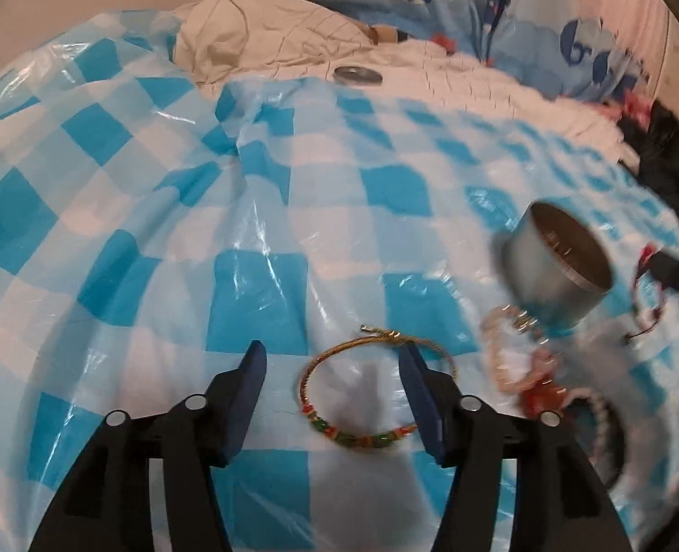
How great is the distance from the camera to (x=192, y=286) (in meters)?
0.151

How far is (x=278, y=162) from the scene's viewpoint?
0.733ft

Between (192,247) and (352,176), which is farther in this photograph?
(352,176)

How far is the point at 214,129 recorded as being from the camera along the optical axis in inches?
10.41

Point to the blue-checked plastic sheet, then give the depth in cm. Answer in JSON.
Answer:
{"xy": [258, 293], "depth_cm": 14.8}

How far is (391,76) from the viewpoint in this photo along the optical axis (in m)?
0.514

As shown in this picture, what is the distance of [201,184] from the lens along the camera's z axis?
0.695ft

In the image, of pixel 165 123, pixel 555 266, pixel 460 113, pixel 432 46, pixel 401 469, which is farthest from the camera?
pixel 432 46

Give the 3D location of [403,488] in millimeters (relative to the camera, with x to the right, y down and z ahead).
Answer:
(31, 101, 107)

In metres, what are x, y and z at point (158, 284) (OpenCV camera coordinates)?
(-0.111, 0.005, 0.152)

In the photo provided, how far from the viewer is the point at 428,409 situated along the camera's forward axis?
0.079 m

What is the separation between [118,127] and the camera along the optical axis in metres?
0.171

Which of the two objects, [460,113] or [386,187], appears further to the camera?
[460,113]

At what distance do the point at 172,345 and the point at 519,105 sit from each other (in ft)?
2.668

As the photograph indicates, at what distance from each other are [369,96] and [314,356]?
0.409m

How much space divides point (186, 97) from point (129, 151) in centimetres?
10.7

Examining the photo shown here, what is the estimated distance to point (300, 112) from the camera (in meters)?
0.275

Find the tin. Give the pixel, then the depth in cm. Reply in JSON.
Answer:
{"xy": [552, 274], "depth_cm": 15.5}

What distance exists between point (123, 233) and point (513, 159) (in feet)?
1.330
